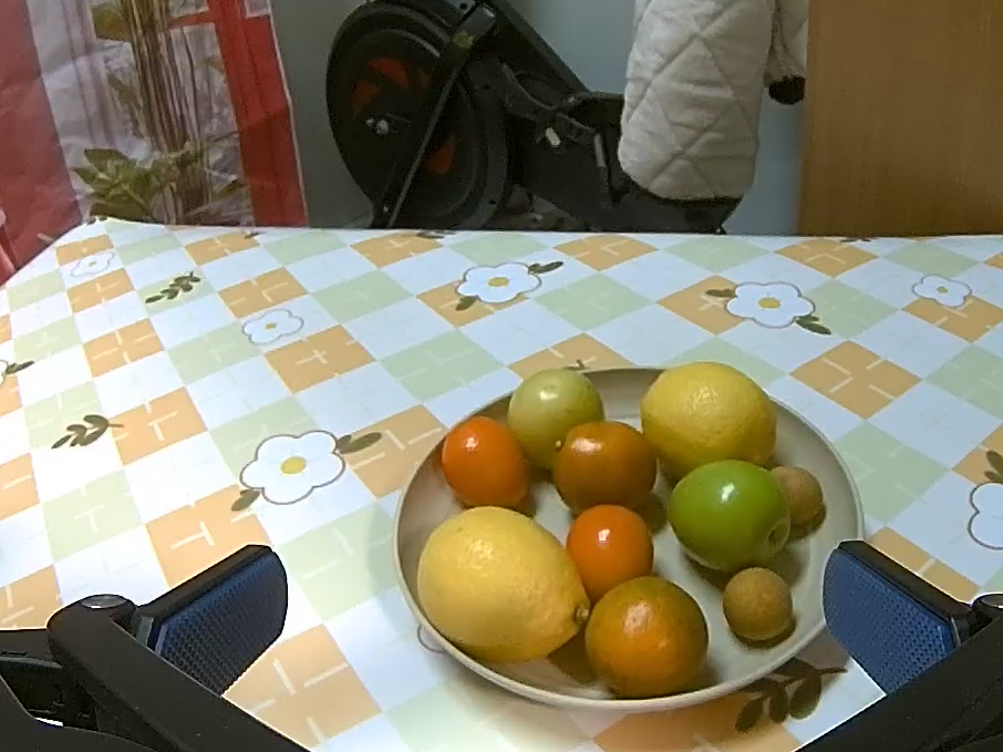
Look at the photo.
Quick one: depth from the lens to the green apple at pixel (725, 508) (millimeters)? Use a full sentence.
From the lens, the green apple at pixel (725, 508) is about 315 mm away.
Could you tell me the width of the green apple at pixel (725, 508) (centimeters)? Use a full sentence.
The estimated width of the green apple at pixel (725, 508) is 4.6 cm.
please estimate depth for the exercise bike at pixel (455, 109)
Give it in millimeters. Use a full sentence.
The camera sees the exercise bike at pixel (455, 109) at a depth of 1362 mm.
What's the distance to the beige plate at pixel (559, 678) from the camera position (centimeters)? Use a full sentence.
The beige plate at pixel (559, 678) is at a depth of 29.7 cm.
